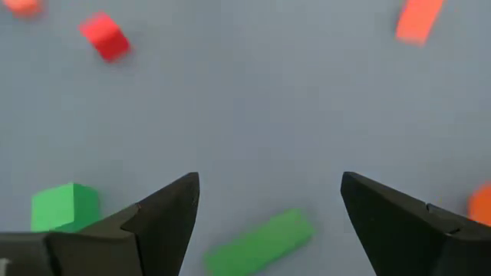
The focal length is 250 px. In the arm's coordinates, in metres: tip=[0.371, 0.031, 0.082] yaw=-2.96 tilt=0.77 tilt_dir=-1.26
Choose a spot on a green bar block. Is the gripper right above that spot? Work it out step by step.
Green bar block: pixel (261, 241)
Spot straight below the gripper: (275, 208)
Error right in the picture ≈ -0.010 m
Error up in the picture ≈ -0.024 m
Picture right, in the arm's axes = (cos(yaw), sin(yaw)) = (cos(-2.96), sin(-2.96)) = (-0.984, -0.181)
Picture up, in the arm's axes = (-sin(yaw), cos(yaw)) = (0.181, -0.984)
Move = error right × picture right + error up × picture up = -0.010 × (-0.984, -0.181) + (-0.024) × (0.181, -0.984) = (0.005, 0.025) m
Target = tip + move = (0.371, 0.031) + (0.005, 0.025) = (0.376, 0.056) m
Length of the move = √(0.005² + 0.025²) = 0.025 m
Lined up (within 0.02 m)? 0.025 ≥ 0.02, so no
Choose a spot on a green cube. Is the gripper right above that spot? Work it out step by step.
Green cube: pixel (65, 206)
Spot straight below the gripper: (275, 208)
Error right in the picture ≈ -0.144 m
Error up in the picture ≈ -0.001 m
Picture right, in the arm's axes = (cos(yaw), sin(yaw)) = (cos(-2.96), sin(-2.96)) = (-0.984, -0.181)
Picture up, in the arm's axes = (-sin(yaw), cos(yaw)) = (0.181, -0.984)
Move = error right × picture right + error up × picture up = -0.144 × (-0.984, -0.181) + (-0.001) × (0.181, -0.984) = (0.142, 0.027) m
Target = tip + move = (0.371, 0.031) + (0.142, 0.027) = (0.513, 0.058) m
Length of the move = √(0.142² + 0.027²) = 0.145 m
Lined up (within 0.02 m)? 0.145 ≥ 0.02, so no
